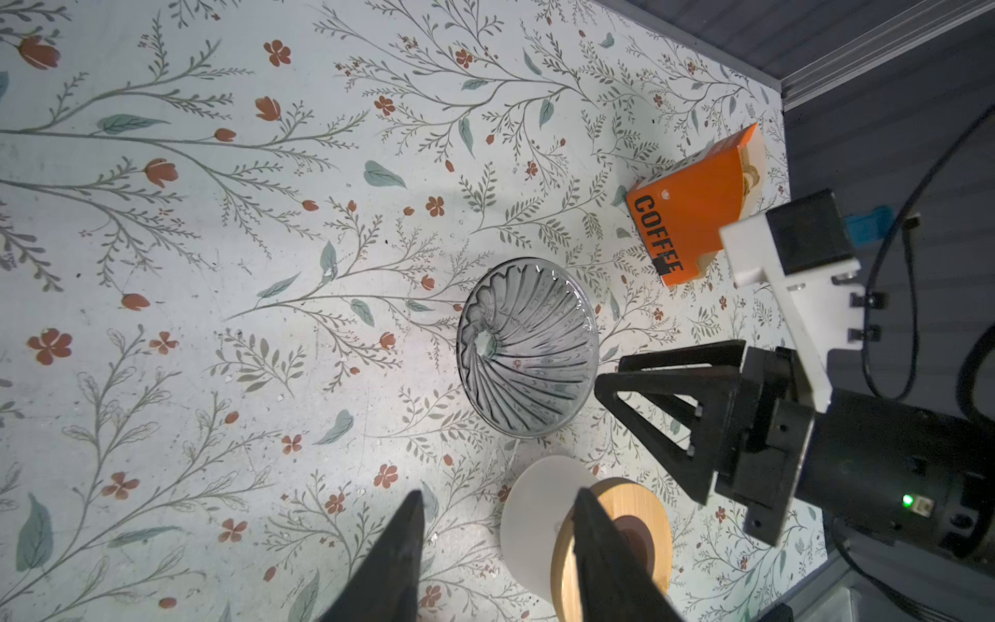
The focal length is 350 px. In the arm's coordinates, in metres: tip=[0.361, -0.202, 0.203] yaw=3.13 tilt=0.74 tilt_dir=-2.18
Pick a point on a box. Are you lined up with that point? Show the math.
Box: pixel (695, 210)
Spot straight below the gripper: (379, 415)
Error right in the image ≈ 0.279 m
Error up in the image ≈ 0.172 m
Image right, in the arm's axes = (cos(yaw), sin(yaw)) = (cos(3.13), sin(3.13)) = (-1.000, 0.012)
Image up, in the arm's axes = (-sin(yaw), cos(yaw)) = (-0.012, -1.000)
Move = error right × image right + error up × image up = 0.279 × (-1.000, 0.012) + 0.172 × (-0.012, -1.000) = (-0.281, -0.169) m
New position = tip + move = (0.361, -0.202) + (-0.281, -0.169) = (0.080, -0.371) m
Length of the move = √((-0.281)² + (-0.169)²) = 0.328 m
Lined up (within 0.02 m)? 0.328 ≥ 0.02, so no
